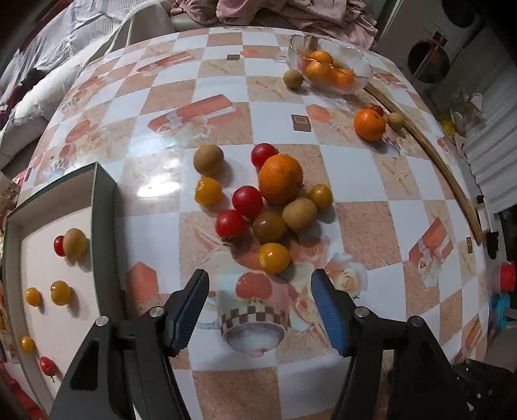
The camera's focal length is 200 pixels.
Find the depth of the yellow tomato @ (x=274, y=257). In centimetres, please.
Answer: Approximately 13.0 centimetres.
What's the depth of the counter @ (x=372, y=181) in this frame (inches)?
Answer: Approximately 7.1 inches.
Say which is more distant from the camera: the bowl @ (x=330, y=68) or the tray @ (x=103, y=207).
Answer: The bowl.
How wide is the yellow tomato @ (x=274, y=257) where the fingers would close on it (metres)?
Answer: Approximately 0.022 metres.
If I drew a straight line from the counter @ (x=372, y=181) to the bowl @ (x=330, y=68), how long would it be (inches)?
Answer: Approximately 6.2 inches.
